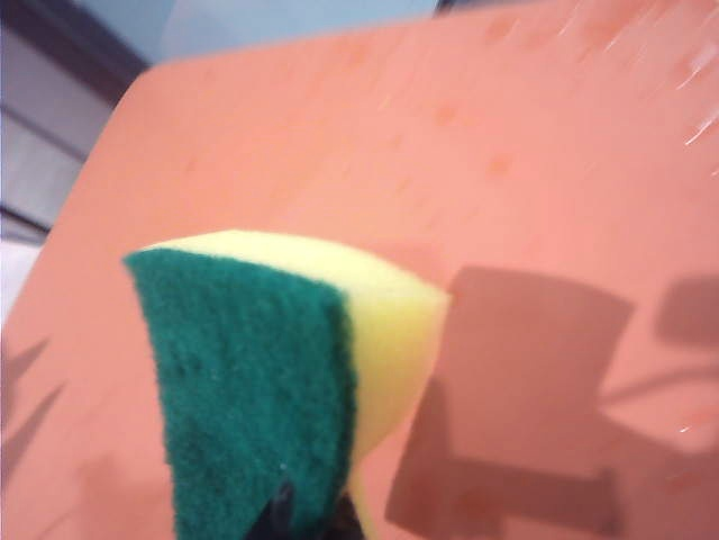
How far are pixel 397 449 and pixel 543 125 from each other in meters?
0.170

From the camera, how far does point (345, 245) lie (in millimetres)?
282

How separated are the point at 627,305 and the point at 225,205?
253 millimetres

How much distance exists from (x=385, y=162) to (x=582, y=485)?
18.9cm

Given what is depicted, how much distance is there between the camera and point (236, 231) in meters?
0.330

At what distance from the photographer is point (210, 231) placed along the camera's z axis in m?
0.344

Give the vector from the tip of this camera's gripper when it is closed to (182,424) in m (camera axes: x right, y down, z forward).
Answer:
(-0.032, -0.002, 0.018)

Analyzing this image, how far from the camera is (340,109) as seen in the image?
331 mm

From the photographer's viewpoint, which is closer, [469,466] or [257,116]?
[469,466]

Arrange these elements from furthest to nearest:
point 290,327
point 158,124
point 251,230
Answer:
1. point 158,124
2. point 251,230
3. point 290,327

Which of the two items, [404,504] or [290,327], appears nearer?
[290,327]

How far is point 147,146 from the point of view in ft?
1.401

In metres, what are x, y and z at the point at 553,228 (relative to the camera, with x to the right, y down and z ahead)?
(0.084, -0.018, 0.229)

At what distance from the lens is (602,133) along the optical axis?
237mm

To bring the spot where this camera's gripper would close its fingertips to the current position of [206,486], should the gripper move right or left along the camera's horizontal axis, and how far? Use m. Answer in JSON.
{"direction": "left", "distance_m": 0.027}

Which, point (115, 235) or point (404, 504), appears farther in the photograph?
point (115, 235)

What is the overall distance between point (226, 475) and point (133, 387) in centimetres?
23.7

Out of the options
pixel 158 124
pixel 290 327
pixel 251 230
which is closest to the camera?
pixel 290 327

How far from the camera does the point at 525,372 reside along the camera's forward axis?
0.684ft

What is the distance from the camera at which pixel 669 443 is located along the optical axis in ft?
0.577

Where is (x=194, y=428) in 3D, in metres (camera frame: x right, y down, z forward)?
(-0.037, 0.035, 0.112)

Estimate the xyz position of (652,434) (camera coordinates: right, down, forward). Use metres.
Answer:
(0.100, 0.058, 0.179)

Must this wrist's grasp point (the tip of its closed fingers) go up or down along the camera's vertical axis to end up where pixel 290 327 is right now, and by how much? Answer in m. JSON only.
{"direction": "up", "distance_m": 0.027}

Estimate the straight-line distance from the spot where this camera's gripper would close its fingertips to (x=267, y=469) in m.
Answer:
0.010

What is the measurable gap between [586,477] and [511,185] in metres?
0.132

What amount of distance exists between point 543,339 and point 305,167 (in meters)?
0.185

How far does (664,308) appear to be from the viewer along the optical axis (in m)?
0.194
